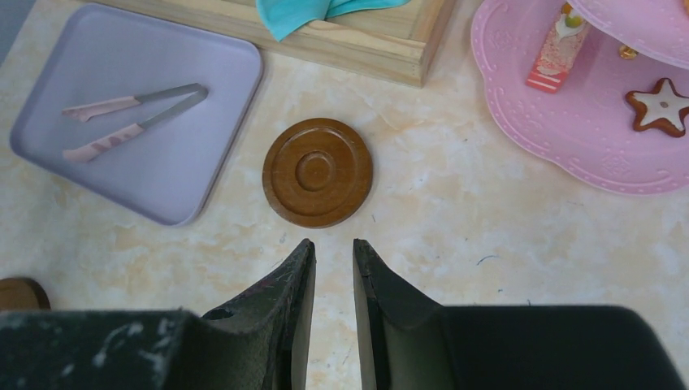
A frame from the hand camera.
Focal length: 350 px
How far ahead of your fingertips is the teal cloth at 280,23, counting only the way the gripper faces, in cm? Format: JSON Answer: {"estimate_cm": 25.2}
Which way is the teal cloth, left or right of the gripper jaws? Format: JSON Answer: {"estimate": "left"}
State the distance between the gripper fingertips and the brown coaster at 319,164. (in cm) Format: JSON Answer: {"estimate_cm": 20.3}
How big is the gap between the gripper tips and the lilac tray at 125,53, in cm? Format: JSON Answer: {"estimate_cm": 44.8}
